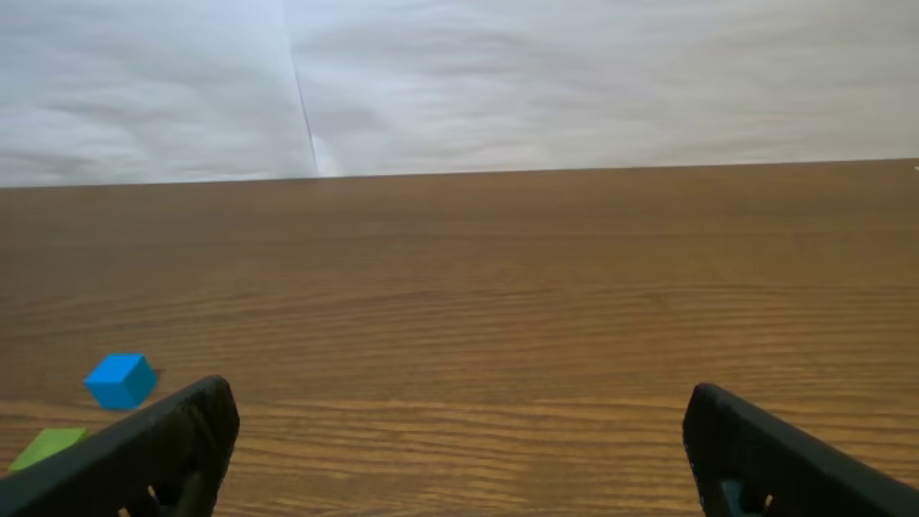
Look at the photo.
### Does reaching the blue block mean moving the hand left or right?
Left

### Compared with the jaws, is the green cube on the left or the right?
Left

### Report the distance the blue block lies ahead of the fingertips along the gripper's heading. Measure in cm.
15.7 centimetres

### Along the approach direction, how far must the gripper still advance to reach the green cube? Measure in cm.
11.0 centimetres

